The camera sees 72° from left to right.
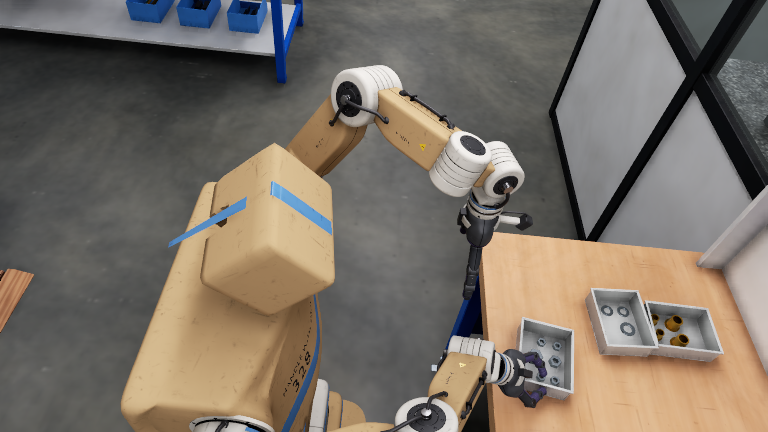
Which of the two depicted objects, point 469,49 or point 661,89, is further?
point 469,49

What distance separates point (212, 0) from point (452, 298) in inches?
92.36

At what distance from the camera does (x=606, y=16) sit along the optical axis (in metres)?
2.57

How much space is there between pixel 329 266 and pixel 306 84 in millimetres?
2737

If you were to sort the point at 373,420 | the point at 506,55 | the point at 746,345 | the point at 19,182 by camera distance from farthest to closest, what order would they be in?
the point at 506,55 → the point at 19,182 → the point at 373,420 → the point at 746,345

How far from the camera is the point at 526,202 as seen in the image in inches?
108.75

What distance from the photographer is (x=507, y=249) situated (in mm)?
1426

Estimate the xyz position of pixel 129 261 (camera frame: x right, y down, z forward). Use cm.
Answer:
(-112.0, 20.0, 233.1)

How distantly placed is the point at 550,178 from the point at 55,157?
258.8cm

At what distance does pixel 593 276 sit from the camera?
1391 millimetres

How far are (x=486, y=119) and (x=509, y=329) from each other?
6.936 feet

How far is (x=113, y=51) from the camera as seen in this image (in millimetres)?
3307

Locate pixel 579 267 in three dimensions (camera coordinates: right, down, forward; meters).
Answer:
(0.519, 0.137, 1.407)

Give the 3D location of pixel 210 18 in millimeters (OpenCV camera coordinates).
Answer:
(-1063, -1210, 3246)

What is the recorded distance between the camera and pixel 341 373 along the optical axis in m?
2.08

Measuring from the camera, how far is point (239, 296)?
0.69 metres

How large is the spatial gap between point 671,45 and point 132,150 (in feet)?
8.28

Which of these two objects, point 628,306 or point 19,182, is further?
point 19,182

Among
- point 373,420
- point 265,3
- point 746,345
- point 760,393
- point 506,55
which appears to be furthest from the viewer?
point 506,55

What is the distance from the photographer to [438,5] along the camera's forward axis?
4016 mm

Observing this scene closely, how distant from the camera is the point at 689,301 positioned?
136.5 centimetres

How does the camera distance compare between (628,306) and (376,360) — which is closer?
(628,306)

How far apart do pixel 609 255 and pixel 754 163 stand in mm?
482
